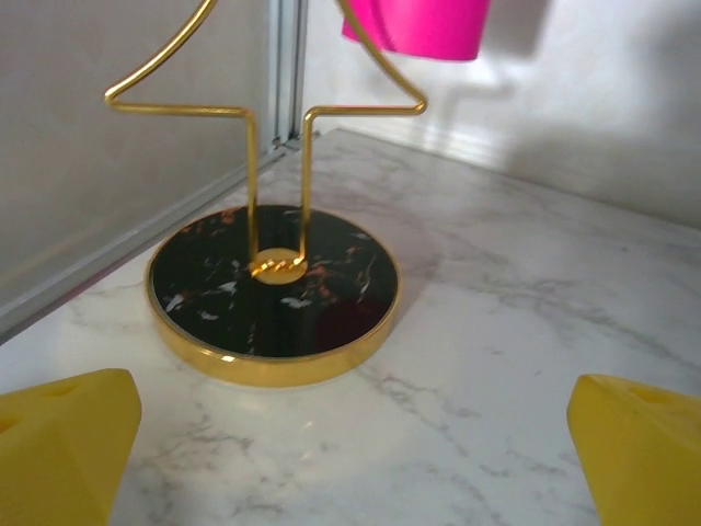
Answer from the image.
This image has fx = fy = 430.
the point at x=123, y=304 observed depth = 254 millimetres.
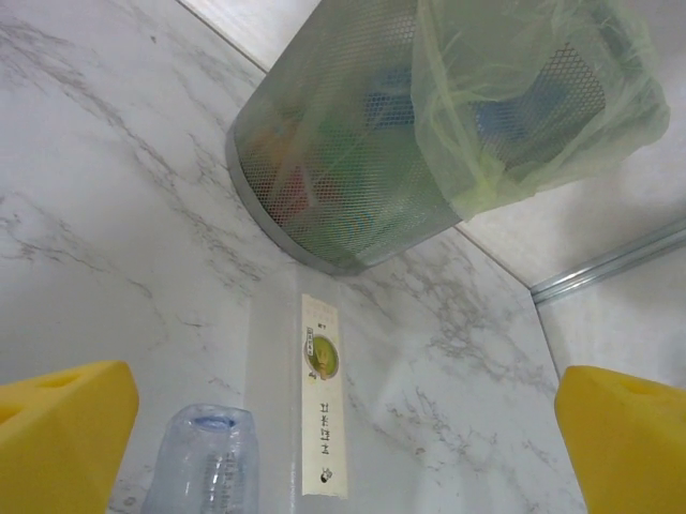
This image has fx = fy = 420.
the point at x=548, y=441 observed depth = 583 millimetres.
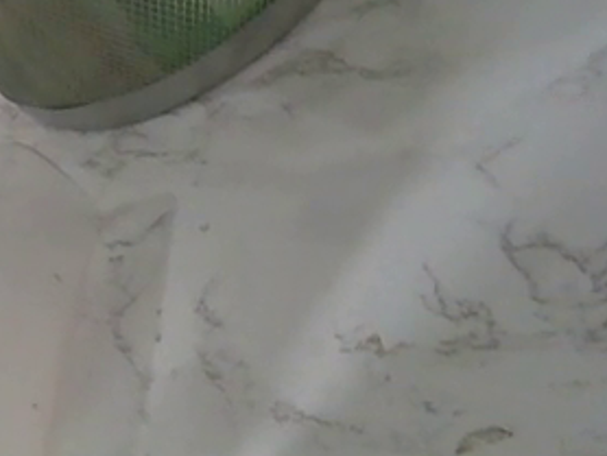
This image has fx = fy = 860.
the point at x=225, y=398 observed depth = 269 millimetres.
